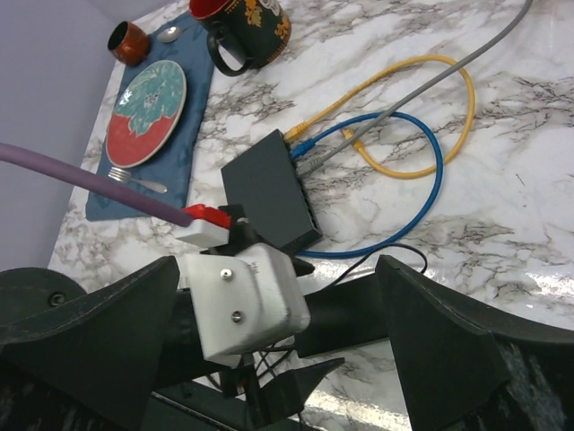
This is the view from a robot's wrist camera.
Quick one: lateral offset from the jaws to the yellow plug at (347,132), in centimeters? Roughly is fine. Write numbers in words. eight centimetres to the right
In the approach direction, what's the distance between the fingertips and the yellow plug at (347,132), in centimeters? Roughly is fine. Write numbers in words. twenty-six centimetres
